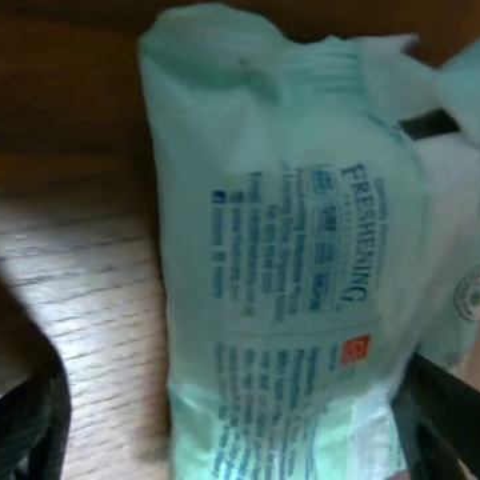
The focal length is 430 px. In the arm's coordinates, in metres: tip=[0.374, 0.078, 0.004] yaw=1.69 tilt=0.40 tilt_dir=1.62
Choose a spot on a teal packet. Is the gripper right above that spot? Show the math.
Teal packet: at (339, 219)
Spot straight below the gripper: (213, 396)
Error right in the image ≈ 0.017 m
Error up in the image ≈ 0.044 m
Image right, in the arm's axes = (cos(yaw), sin(yaw)) = (cos(1.69), sin(1.69)) = (-0.119, 0.993)
Image up, in the arm's axes = (-sin(yaw), cos(yaw)) = (-0.993, -0.119)
Move = error right × image right + error up × image up = 0.017 × (-0.119, 0.993) + 0.044 × (-0.993, -0.119) = (-0.046, 0.012) m
Target = tip + move = (0.374, 0.078) + (-0.046, 0.012) = (0.328, 0.090) m
Distance to move = √((-0.046)² + 0.012²) = 0.048 m
Lined up (within 0.02 m)? 0.048 ≥ 0.02, so no
